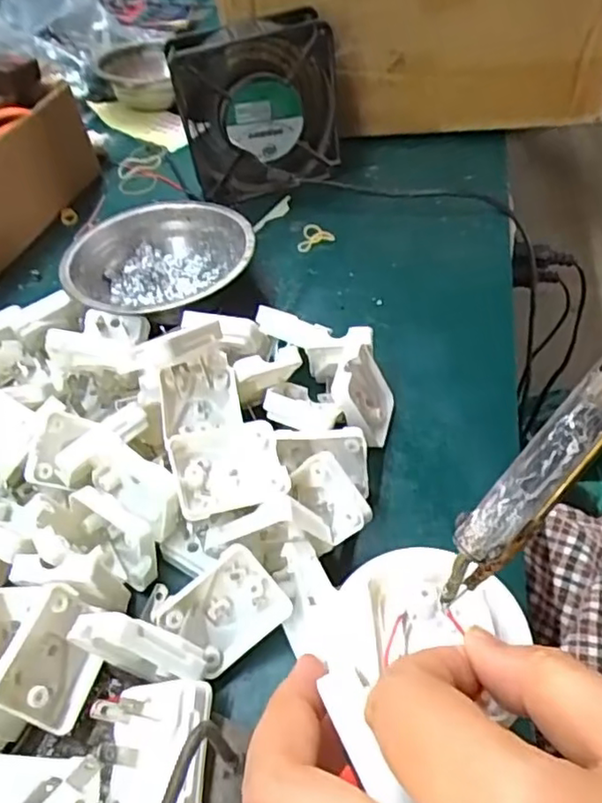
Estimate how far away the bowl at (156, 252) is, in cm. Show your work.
Endpoints: (60, 281), (255, 235)
Actual span ≈ 13.9 cm
Span in pixels = √((255 - 60)² + (281 - 235)²) = 200 px
Focal length ≈ 630 px
Depth = focal length · actual span / span in pixels = 630 · 13.9 / 200 = 43.8 cm
